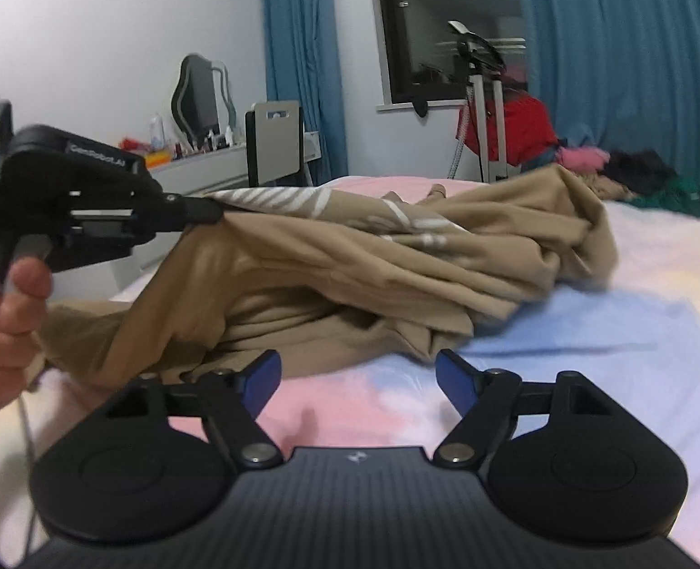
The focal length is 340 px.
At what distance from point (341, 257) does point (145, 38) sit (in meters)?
1.740

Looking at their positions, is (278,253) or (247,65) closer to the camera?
(278,253)

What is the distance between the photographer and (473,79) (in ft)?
2.950

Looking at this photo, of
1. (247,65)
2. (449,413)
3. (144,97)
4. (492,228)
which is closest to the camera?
(449,413)

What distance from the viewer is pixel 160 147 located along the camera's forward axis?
116.8cm

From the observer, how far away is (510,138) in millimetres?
1076

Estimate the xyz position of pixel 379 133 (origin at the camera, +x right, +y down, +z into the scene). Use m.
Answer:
(0.165, -0.852, 1.771)

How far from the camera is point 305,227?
0.192 m

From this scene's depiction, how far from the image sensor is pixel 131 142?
112.7cm

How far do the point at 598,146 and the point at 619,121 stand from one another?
176 mm

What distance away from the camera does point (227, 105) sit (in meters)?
1.619

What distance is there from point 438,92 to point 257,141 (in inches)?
40.24

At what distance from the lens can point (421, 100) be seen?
1.574 meters

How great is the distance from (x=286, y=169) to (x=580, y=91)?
4.462 feet

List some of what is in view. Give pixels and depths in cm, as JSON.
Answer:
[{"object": "bed", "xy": [580, 357], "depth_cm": 18.9}, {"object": "tan garment", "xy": [354, 266], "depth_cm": 19.2}]

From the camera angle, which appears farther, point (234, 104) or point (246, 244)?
point (234, 104)

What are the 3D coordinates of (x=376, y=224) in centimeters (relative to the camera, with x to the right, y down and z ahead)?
(1.6, -3.8, 21.0)

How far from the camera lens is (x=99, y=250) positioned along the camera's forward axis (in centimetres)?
16.1
